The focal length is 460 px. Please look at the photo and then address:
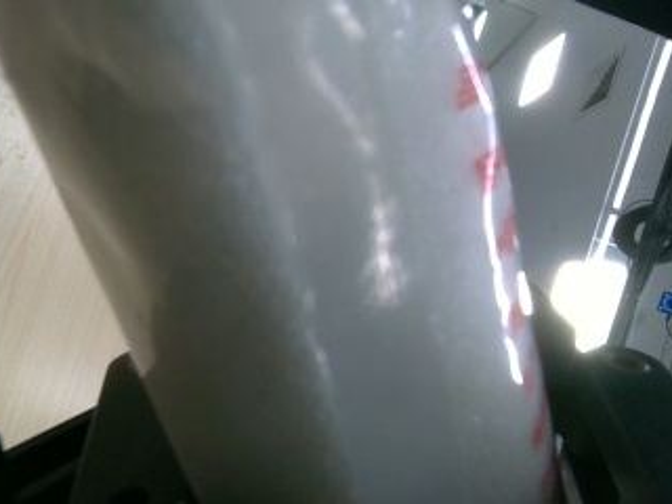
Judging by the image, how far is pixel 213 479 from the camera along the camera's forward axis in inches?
2.34

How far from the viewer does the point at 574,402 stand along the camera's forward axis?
7.2 cm

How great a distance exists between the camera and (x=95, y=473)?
59 mm

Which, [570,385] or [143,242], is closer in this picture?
[143,242]

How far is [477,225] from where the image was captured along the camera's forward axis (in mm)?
60

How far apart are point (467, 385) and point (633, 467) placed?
2.2cm

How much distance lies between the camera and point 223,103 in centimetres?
4.7

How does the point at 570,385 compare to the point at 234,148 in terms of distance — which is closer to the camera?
the point at 234,148

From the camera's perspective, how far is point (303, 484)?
5.8 centimetres

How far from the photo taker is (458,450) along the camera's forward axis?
6.3 cm

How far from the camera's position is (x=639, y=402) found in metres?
0.068

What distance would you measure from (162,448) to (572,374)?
0.208 ft

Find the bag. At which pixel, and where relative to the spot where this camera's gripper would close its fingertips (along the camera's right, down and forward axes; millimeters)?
(311,253), offset (-6, -6, -59)

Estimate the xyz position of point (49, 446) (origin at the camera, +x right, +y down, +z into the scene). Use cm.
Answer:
(-4.6, 3.1, 7.1)

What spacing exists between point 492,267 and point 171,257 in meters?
0.041

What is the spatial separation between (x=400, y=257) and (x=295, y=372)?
0.76 inches

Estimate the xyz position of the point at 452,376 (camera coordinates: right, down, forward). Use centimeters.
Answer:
(1.5, 1.7, 6.2)
